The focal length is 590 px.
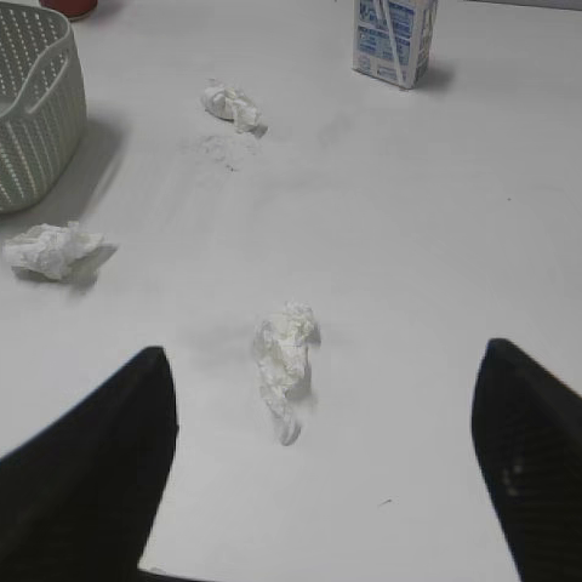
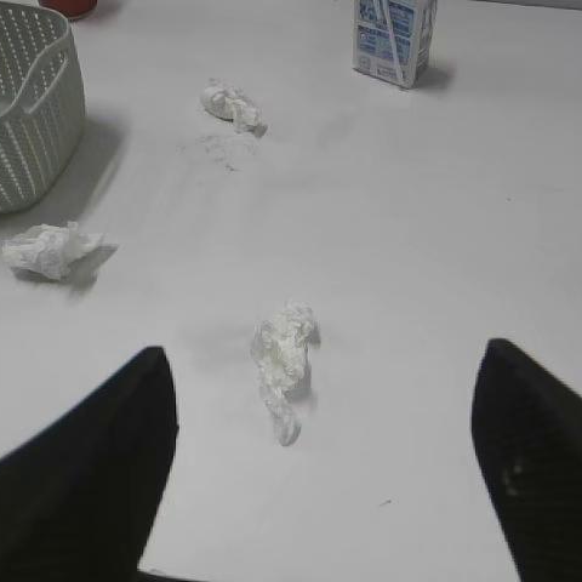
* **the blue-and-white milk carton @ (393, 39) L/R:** Right
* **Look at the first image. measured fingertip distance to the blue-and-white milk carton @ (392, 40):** 45 centimeters
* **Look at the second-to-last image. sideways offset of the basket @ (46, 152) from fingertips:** Left by 19 centimeters
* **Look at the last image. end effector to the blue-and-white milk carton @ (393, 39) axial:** 44 centimeters
